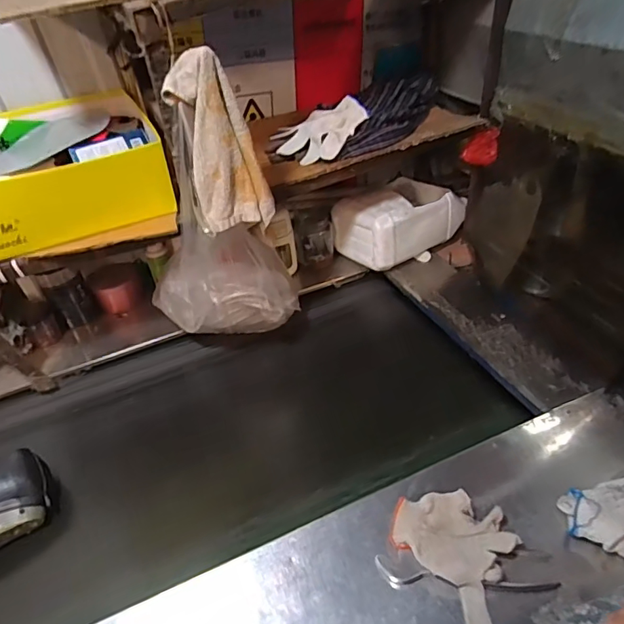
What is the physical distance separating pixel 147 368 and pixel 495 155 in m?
0.78

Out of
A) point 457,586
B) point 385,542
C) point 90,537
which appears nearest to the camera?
point 457,586

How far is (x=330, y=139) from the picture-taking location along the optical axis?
2.822 feet

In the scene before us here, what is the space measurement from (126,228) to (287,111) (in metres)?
0.45

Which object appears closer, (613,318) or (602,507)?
(602,507)

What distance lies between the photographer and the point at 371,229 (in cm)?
99.4

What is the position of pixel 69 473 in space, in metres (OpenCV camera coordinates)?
(-0.385, 0.256, 0.772)

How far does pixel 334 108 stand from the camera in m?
0.91

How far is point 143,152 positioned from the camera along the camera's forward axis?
72.5 cm

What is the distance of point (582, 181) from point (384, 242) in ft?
1.19

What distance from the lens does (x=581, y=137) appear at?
784 mm

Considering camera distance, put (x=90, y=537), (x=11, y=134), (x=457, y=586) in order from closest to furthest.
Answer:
1. (x=457, y=586)
2. (x=90, y=537)
3. (x=11, y=134)

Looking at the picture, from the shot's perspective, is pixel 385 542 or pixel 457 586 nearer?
pixel 457 586

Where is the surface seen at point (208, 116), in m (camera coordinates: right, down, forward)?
(-0.134, -0.254, 0.631)

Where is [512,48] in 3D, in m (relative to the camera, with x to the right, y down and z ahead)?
(0.340, -0.446, 0.823)

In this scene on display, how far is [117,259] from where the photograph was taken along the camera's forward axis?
107.5cm

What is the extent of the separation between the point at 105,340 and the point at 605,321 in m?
1.07

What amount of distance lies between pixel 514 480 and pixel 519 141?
60.0 centimetres

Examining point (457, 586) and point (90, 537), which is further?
point (90, 537)

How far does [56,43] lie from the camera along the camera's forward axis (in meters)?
0.81

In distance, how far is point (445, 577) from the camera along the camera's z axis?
0.55m

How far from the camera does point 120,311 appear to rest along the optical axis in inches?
41.18

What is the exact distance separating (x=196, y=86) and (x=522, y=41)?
548 millimetres
